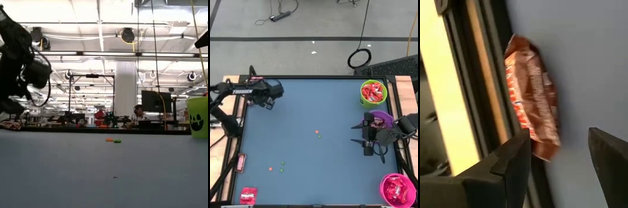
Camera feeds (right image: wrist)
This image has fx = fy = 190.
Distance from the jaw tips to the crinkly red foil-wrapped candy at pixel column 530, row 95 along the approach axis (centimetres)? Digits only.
3.3
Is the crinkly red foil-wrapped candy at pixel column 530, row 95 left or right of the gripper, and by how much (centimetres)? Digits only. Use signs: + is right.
-1.8
